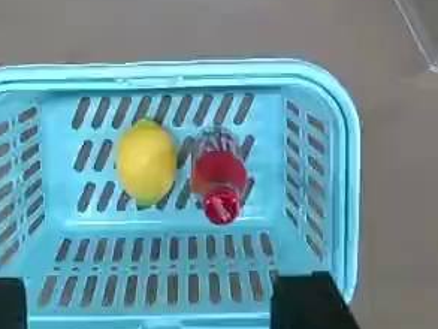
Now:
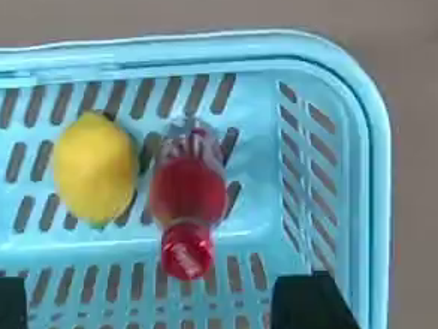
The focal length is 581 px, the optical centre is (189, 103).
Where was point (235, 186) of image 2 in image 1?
[250, 180]
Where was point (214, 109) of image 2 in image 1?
[236, 121]
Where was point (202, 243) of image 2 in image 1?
[233, 198]
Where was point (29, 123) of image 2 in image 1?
[95, 125]
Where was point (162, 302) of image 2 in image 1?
[194, 261]
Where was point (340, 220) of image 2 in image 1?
[326, 192]
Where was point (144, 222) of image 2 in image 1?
[179, 206]
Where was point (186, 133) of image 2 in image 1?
[215, 136]
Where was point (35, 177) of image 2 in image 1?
[97, 167]
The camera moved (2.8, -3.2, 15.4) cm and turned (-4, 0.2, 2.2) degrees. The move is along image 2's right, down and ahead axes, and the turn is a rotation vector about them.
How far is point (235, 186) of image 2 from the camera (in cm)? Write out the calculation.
In image 1: (250, 180)
Lens distortion: small
Without the rotation = (250, 180) rotated by (4, -0.2, -2.2) degrees = (250, 137)
Shift in y = 137 - 186 = -49 px
Pixels from centre = 137 - 103 = 34 px
Depth = (focal length × move down - pixels from centre × move ahead) / shift = (581 × (-3.2) - 34 × 15.4) / (-49) = (-1859.2 - 523.6) / (-49) = -2382.8 / (-49) = 48.6 cm
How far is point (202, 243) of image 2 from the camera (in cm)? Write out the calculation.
In image 1: (233, 198)
Lens distortion: small
Without the rotation = (233, 198) rotated by (4, -0.2, -2.2) degrees = (233, 155)
Shift in y = 155 - 243 = -88 px
Pixels from centre = 155 - 103 = 52 px
Depth = (focal length × move down - pixels from centre × move ahead) / shift = (581 × (-3.2) - 52 × 15.4) / (-88) = (-1859.2 - 800.8) / (-88) = -2660 / (-88) = 30.2 cm
